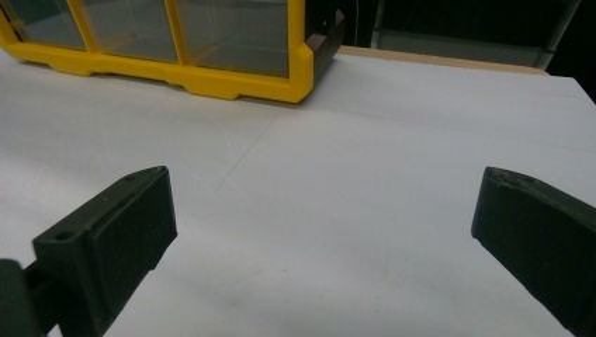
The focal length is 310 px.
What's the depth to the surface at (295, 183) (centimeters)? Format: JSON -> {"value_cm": 21.1}
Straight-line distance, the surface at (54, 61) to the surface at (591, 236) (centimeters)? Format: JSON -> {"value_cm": 47.2}
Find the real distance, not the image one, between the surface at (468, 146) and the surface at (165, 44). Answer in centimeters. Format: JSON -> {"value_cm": 29.4}
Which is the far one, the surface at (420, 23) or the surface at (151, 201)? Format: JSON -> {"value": "surface at (420, 23)"}
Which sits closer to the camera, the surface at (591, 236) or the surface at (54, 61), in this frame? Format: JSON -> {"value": "surface at (591, 236)"}
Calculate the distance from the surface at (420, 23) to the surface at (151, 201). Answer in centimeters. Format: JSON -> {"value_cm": 169.5}
